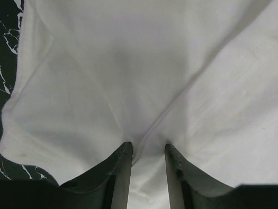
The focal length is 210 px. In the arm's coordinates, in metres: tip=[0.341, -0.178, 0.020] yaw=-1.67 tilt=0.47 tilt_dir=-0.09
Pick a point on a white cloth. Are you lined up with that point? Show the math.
White cloth: at (140, 62)
Spot straight below the gripper: (148, 149)
Offset right in the picture ≈ -0.005 m
Offset up in the picture ≈ 0.061 m
Picture right, in the arm's axes = (cos(yaw), sin(yaw)) = (cos(-1.67), sin(-1.67)) = (-0.099, -0.995)
Picture up, in the arm's axes = (-sin(yaw), cos(yaw)) = (0.995, -0.099)
Move = offset right × picture right + offset up × picture up = -0.005 × (-0.099, -0.995) + 0.061 × (0.995, -0.099) = (0.061, -0.001) m
New position = tip + move = (0.341, -0.178) + (0.061, -0.001) = (0.402, -0.179) m
Distance to move = √(0.061² + (-0.001)²) = 0.061 m
Lined up (within 0.02 m)? 0.061 ≥ 0.02, so no
